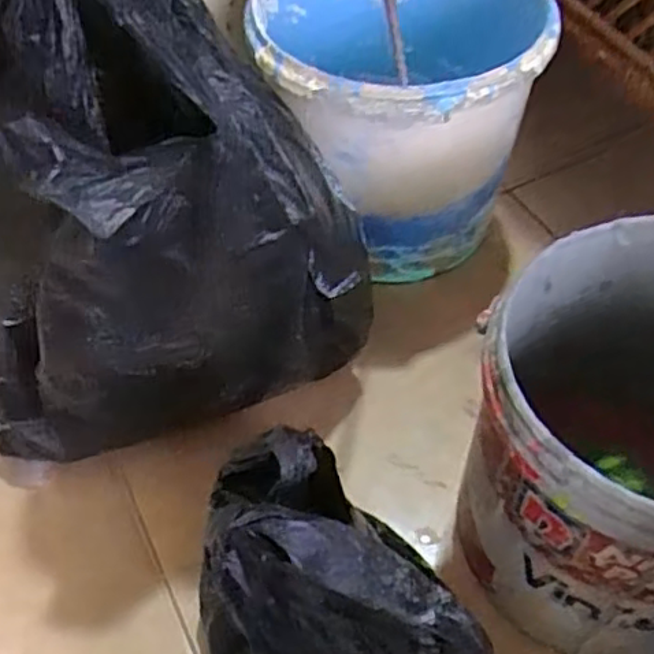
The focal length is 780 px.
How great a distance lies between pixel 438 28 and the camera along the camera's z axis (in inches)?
25.03

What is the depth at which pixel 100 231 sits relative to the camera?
337 millimetres

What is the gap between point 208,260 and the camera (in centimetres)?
39.6

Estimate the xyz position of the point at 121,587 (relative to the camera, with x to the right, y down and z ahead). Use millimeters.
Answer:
(-128, 161, 485)

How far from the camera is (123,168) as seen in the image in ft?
1.12

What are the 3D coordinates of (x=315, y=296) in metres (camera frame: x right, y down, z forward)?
(-0.007, -0.019, 0.477)

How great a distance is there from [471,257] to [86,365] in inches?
14.02

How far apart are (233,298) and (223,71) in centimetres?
11.8

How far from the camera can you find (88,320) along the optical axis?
0.39 meters

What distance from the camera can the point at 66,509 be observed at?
52.0 cm

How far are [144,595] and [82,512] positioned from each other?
0.07 metres

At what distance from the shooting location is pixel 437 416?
0.55 meters

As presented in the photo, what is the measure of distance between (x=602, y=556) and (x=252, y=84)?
285 millimetres

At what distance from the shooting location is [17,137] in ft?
1.08

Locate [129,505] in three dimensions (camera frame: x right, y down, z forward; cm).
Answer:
(-13.1, 11.8, 51.7)

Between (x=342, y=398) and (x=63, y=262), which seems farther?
(x=342, y=398)

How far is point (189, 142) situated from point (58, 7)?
0.09 metres

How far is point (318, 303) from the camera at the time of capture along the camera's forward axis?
484 millimetres

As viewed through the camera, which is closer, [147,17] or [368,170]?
[147,17]

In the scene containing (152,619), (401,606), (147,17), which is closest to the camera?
(147,17)

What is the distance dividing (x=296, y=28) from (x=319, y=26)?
0.088ft

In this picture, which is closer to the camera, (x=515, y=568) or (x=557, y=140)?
(x=515, y=568)

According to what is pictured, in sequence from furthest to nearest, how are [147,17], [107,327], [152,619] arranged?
1. [152,619]
2. [107,327]
3. [147,17]
